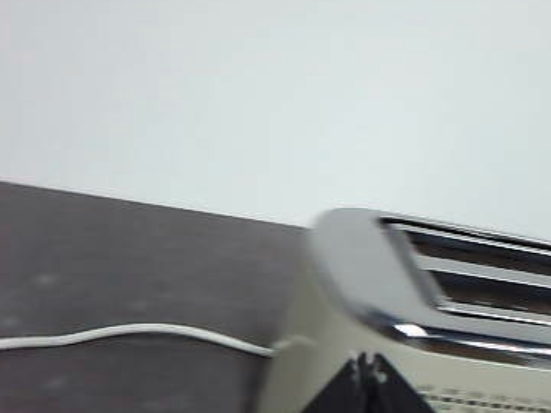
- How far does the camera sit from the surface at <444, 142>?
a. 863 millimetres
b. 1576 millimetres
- a.
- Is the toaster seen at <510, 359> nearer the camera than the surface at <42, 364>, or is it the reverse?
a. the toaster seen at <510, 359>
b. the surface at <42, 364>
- a.
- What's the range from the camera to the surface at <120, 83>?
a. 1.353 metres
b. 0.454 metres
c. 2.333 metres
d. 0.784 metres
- d.
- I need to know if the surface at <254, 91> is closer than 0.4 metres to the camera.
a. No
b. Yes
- a.
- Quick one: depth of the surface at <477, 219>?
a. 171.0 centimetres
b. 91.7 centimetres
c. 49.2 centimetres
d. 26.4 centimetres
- b.
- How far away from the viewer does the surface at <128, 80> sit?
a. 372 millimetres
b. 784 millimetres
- b.
